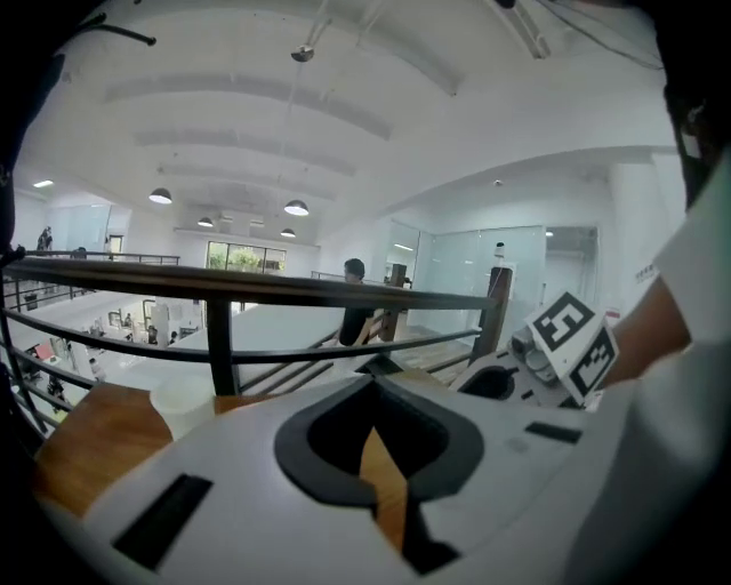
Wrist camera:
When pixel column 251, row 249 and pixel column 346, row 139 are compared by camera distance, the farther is pixel column 251, row 249.
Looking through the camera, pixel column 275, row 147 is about 2.7 m away.
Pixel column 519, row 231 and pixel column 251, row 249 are 6.8 m apart.
